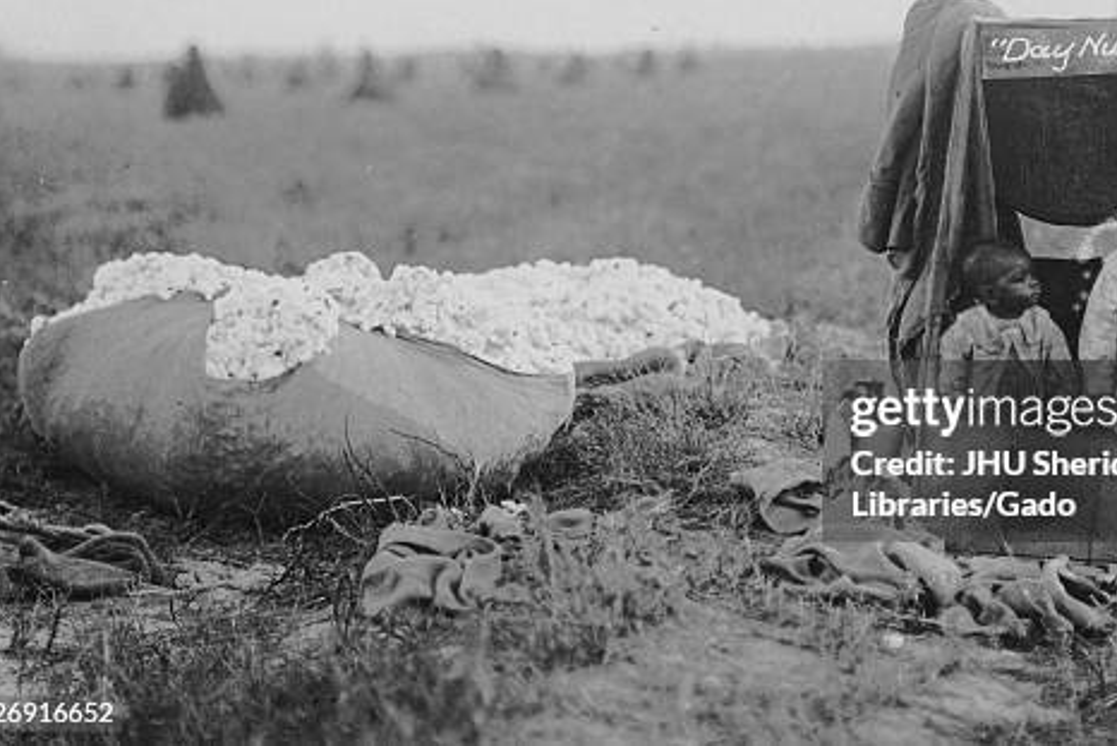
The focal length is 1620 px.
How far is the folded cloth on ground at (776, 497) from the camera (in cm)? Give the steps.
Endpoints: (731, 481), (822, 481)
Actual size ≈ 29.9 cm
Size in pixels = 822 - 731 = 91 px
Depth = focal length × actual size / size in pixels = 1620 × 29.9 / 91 = 532.3 cm
